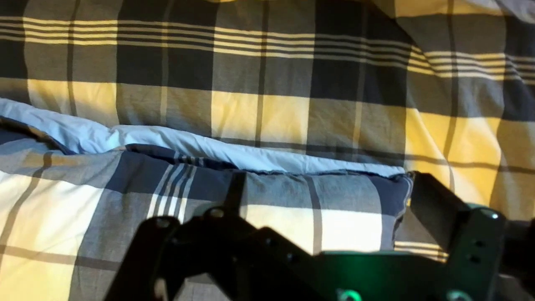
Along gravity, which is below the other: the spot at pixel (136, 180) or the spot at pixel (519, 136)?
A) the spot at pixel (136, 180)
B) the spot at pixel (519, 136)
B)
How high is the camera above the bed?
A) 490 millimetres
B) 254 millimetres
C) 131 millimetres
A)
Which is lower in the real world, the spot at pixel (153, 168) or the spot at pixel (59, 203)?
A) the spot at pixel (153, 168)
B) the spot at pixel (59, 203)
A)
